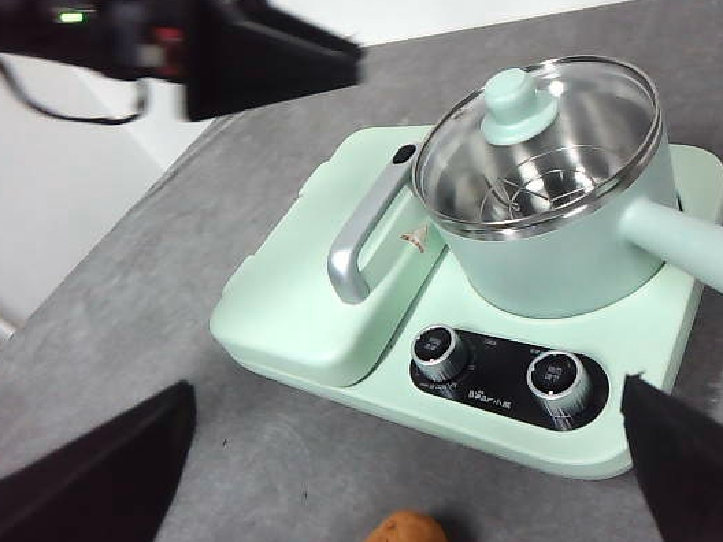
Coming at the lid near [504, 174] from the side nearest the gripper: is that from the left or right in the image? left
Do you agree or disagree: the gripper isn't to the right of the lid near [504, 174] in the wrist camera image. agree
